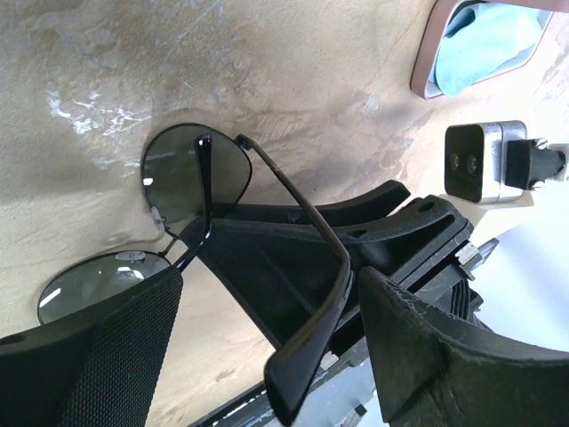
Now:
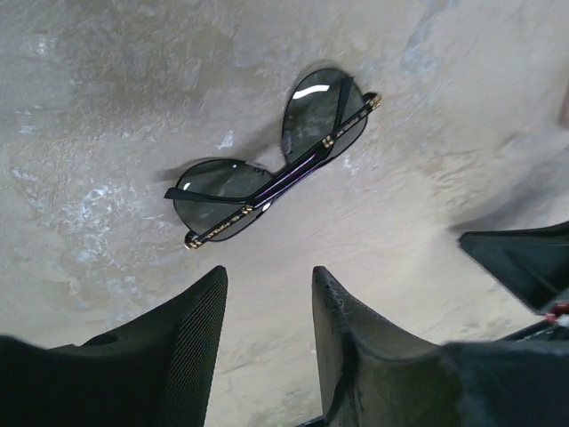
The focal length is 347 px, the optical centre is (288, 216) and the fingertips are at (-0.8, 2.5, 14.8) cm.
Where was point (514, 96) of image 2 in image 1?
[357, 34]
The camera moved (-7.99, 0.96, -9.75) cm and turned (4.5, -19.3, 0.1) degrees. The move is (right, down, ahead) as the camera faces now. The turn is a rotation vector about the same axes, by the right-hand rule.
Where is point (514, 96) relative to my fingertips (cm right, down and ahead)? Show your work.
In image 1: (357, 34)
Lens distortion: small
Corrected for the turn = (357, 34) rotated by (-4.5, 19.3, -0.1) degrees = (487, 46)
Parallax in y = 46 - 96 = -50 px
Pixels from centre = 46 - 216 = -170 px
Depth = (focal length × move down - pixels from centre × move ahead) / parallax = (347 × 0.96 - (-170) × (-9.75)) / (-50) = (333.12 - 1657.5) / (-50) = -1324.38 / (-50) = 26.5 cm
Right of the camera ≈ 17.4 cm
Down from the camera ≈ -9.3 cm
Offset = (right, down, depth) - fingertips = (17.4, -9.3, 26.5) - (-0.8, 2.5, 14.8) = (18.2, -11.8, 11.7) cm
Between the fingers? no
